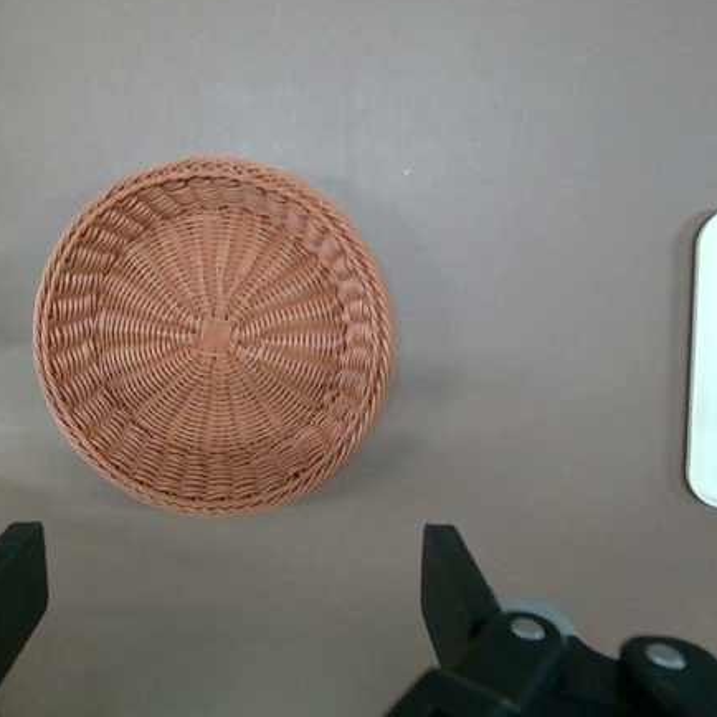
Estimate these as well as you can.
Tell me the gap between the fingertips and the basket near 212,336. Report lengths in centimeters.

Roughly 40.2 centimeters.

